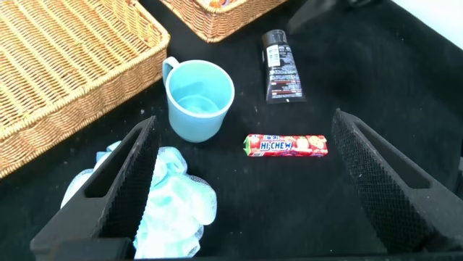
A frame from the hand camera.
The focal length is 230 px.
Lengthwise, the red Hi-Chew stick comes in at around 0.127 metres.
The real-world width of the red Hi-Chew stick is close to 0.028 metres.
